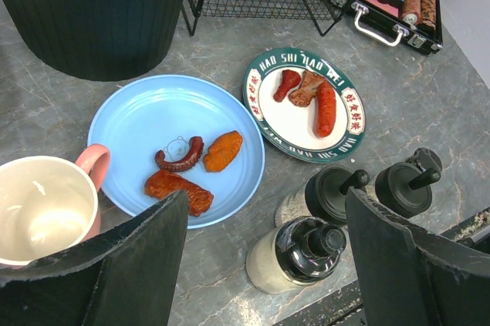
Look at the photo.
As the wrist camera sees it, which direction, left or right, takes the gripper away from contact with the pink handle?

right

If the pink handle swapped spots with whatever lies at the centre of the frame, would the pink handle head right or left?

right

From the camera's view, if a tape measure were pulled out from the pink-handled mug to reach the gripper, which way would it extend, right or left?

right

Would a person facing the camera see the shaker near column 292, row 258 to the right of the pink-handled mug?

no

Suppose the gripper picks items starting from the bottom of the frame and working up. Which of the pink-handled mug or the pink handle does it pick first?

the pink-handled mug

